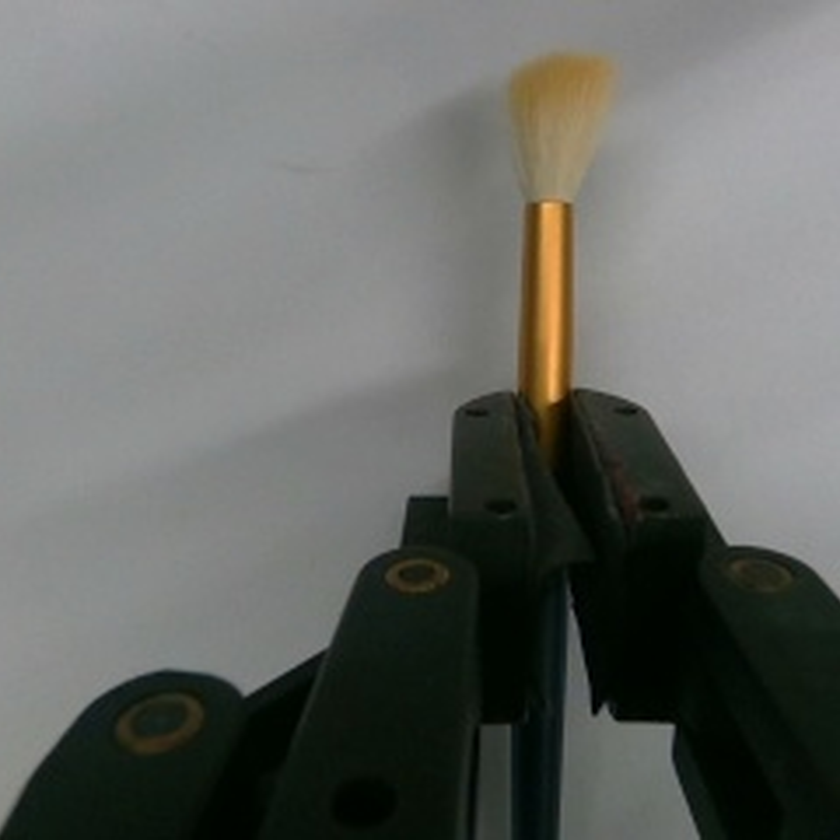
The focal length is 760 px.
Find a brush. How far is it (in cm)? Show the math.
Position in the image: (565, 82)
Endpoints: (518, 380), (566, 55)
Apparent span = √((566 - 518)² + (380 - 55)²) = 329 px
Real span ≈ 4.3 cm
Depth = focal length × real span / apparent span = 760 × 4.3 / 329 = 9.9 cm
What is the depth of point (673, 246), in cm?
12.0
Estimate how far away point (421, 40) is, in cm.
11.8
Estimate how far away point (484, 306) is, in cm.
11.9
